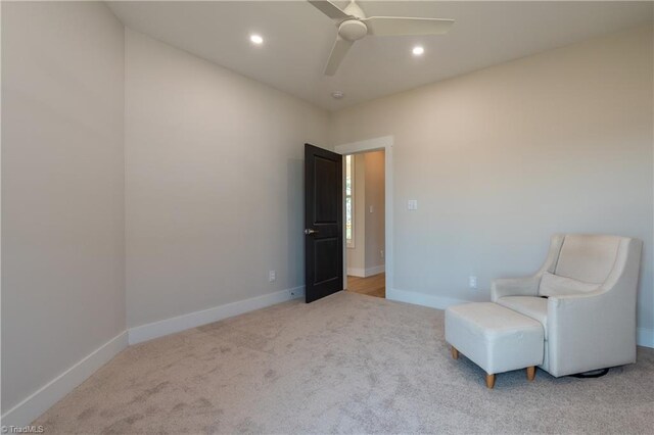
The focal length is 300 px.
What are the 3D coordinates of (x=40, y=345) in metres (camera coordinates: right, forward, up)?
(-1.56, 1.62, -0.70)

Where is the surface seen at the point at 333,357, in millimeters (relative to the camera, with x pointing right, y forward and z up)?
(50, 2238, -1054)

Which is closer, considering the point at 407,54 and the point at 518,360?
the point at 518,360

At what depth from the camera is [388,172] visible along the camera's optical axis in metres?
3.87

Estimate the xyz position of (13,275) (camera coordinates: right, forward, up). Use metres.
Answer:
(-1.55, 1.48, -0.29)

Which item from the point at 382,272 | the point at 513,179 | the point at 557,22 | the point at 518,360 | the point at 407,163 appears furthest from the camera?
the point at 382,272

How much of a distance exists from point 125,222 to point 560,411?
3231 mm

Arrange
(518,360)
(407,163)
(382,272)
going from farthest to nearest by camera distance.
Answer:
(382,272) → (407,163) → (518,360)

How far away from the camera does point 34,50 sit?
163cm

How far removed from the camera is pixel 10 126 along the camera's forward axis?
1.47 metres

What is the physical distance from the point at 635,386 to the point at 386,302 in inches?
86.5

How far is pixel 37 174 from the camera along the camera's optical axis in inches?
63.8

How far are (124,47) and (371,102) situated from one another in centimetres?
279

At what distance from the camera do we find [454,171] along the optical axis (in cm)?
341

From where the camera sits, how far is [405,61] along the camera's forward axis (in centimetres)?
304

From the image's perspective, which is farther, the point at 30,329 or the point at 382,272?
the point at 382,272

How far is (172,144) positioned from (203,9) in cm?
115

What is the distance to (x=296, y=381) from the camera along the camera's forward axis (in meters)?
1.91

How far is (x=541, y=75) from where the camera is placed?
287 cm

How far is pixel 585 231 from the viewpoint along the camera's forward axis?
2643 millimetres

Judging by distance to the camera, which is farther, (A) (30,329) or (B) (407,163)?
(B) (407,163)

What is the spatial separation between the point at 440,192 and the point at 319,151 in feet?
5.19

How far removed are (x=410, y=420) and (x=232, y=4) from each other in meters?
2.94
